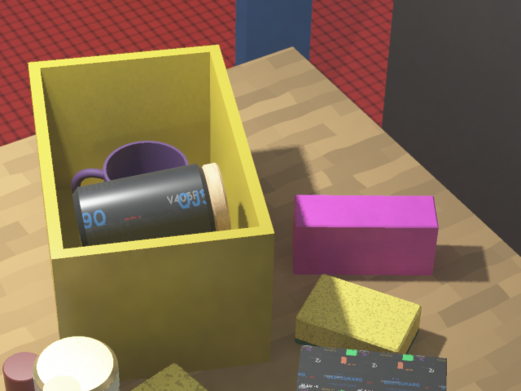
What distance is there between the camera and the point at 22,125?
309.4 centimetres

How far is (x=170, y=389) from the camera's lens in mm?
1308

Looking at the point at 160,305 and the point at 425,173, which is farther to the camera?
the point at 425,173

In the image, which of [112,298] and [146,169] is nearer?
[112,298]

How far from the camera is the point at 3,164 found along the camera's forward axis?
63.43 inches

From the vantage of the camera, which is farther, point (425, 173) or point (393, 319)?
point (425, 173)

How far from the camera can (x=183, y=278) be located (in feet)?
4.251

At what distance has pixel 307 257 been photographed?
4.815ft

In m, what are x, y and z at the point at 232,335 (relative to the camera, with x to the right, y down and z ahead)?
(-0.027, 0.133, 1.357)

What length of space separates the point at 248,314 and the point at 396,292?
19.7 centimetres

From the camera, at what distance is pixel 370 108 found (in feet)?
10.373

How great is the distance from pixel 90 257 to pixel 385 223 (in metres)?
0.335

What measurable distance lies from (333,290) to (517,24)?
441 millimetres

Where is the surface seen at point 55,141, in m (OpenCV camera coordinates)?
(-0.220, -0.058, 1.530)

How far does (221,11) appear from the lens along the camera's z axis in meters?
3.443

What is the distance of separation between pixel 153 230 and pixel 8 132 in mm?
1810

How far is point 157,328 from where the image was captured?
1.331 m
